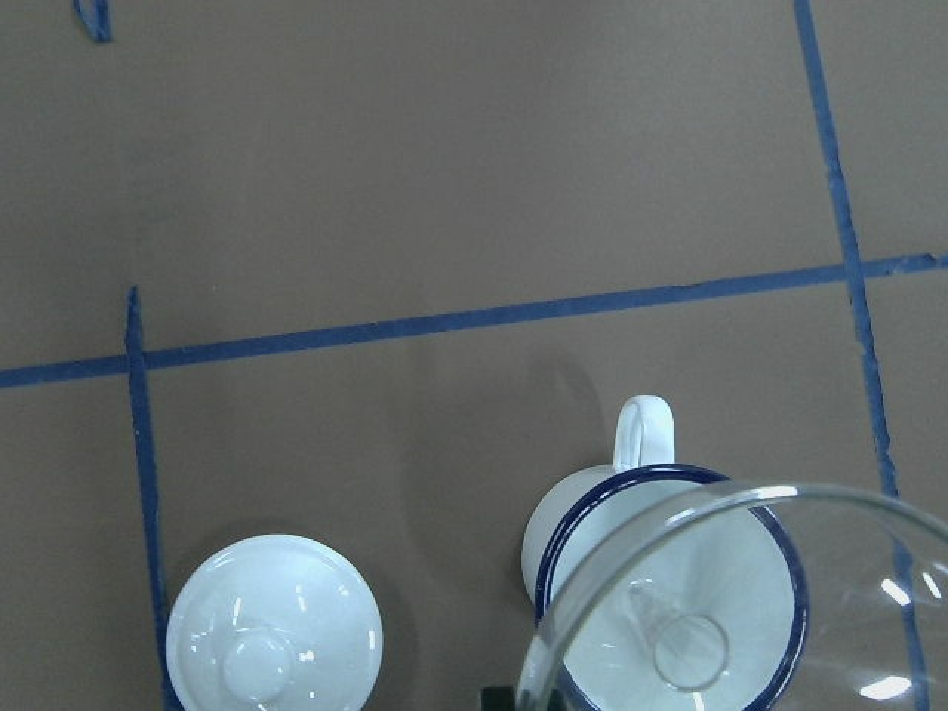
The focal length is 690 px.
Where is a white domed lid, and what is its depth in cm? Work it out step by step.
Position in the image: (274, 625)
Edge pixels: (169, 622), (379, 622)
Span in the image = 379 - 169 = 210 px
Actual span ~ 10.3 cm
Depth = focal length * actual span / span in the image = 690 * 10.3 / 210 = 33.8 cm
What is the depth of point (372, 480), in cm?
36.6
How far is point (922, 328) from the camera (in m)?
0.386
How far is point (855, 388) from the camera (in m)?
0.382
